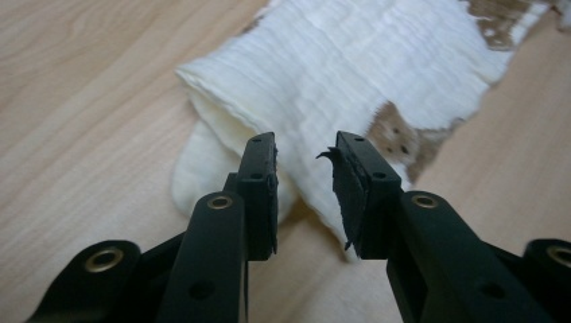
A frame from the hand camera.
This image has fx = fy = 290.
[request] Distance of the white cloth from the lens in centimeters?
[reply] Approx. 16.1cm.
